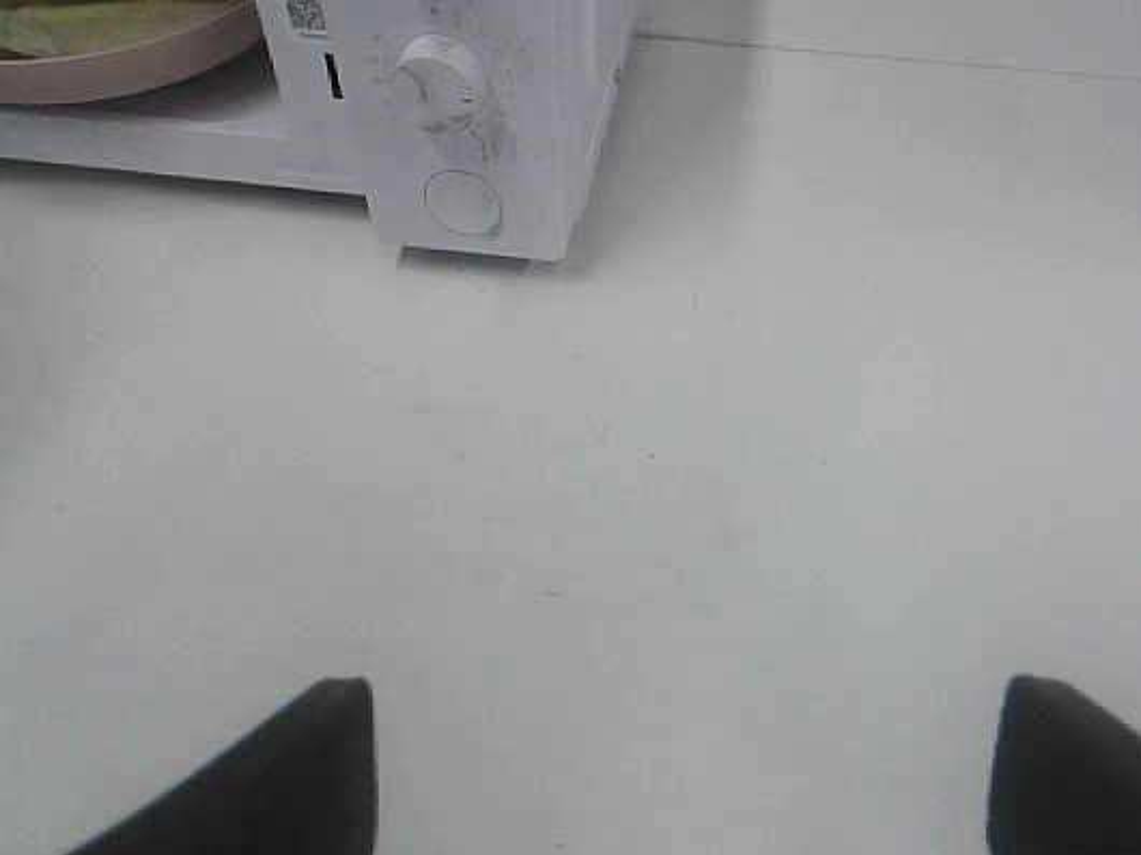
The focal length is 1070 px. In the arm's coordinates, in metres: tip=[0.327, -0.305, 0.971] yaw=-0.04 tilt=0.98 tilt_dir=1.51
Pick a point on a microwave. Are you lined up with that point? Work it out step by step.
Microwave: at (457, 113)
Spot straight below the gripper: below the image
Offset right in the image ≈ -0.082 m
Offset up in the image ≈ 0.333 m
Image right, in the arm's axes = (cos(yaw), sin(yaw)) = (cos(-0.04), sin(-0.04)) = (0.999, -0.040)
Image up, in the arm's axes = (-sin(yaw), cos(yaw)) = (0.040, 0.999)
Move = offset right · image right + offset up · image up = -0.082 · (0.999, -0.040) + 0.333 · (0.040, 0.999) = (-0.069, 0.336) m
New position = tip + move = (0.327, -0.305) + (-0.069, 0.336) = (0.258, 0.031) m
Length of the move = √((-0.069)² + 0.336²) = 0.343 m
Lined up (within 0.02 m)? 0.343 ≥ 0.02, so no
